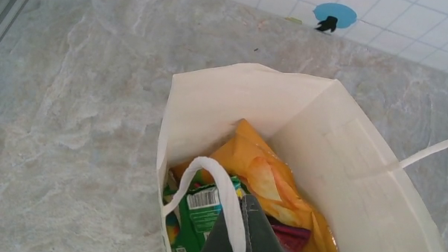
Query: Of the two ends of the x-interval covering the orange packet at 272,186 and the green packet at 195,212, which, right or left, is set by the green packet at 195,212?
1) left
2) right
Result: 1
Query: To move the view from the green packet at 195,212 over to the orange packet at 272,186, should the frame pan right or left?
1) left
2) right
Result: 2
